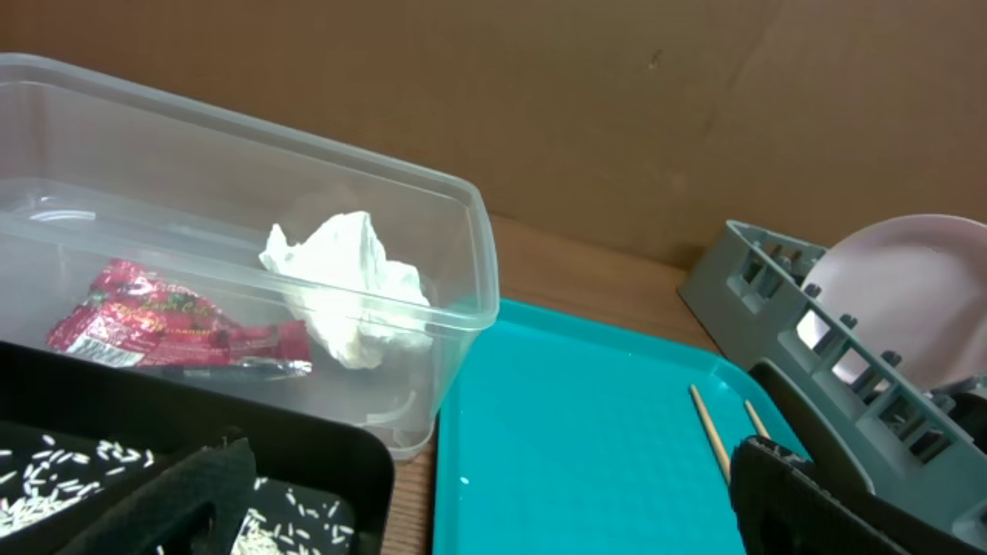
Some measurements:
With respect to the gripper tips, the lateral displacement of the chopstick at x=697, y=398 is 17.5 centimetres to the right.
The depth of the chopstick at x=697, y=398 is 43.3 centimetres.
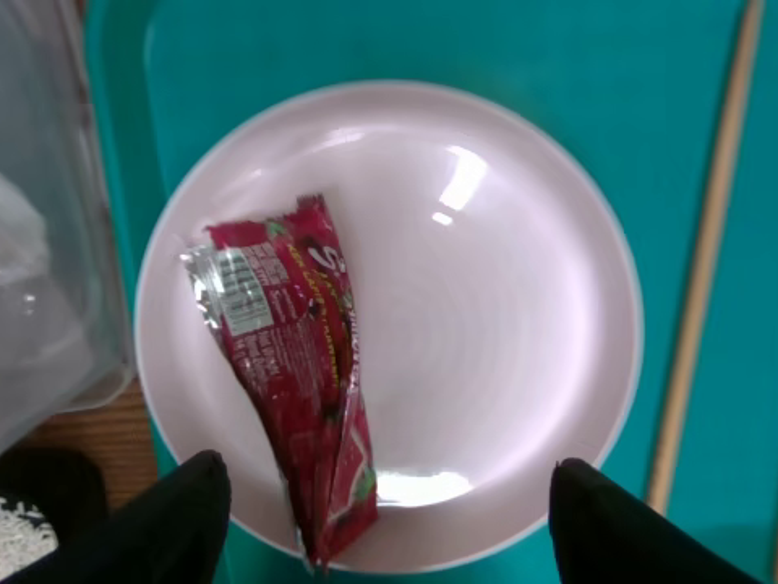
With respect to the gripper tips, the lateral displacement of the chopstick at x=741, y=67 is 13.6 centimetres to the right.
The depth of the chopstick at x=741, y=67 is 20.3 centimetres.
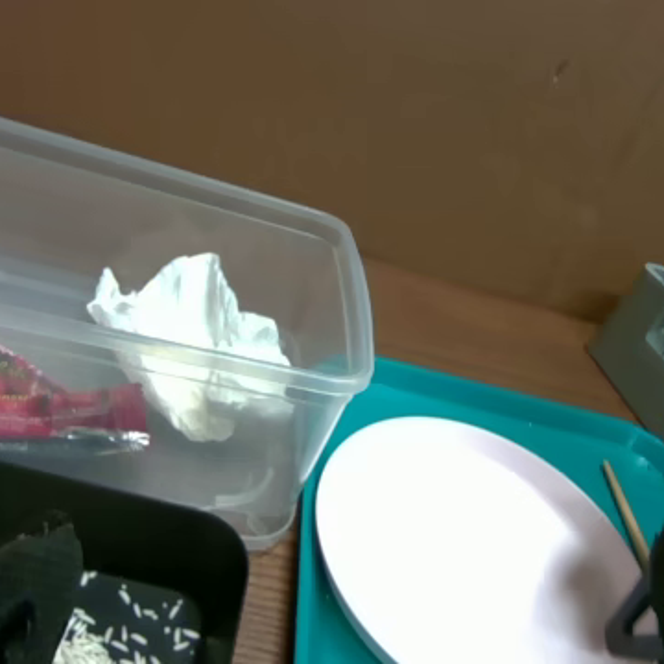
With respect to the gripper tips, the lateral displacement of the chopstick at x=611, y=476 is 17.5 centimetres to the right.
The depth of the chopstick at x=611, y=476 is 43.2 centimetres.
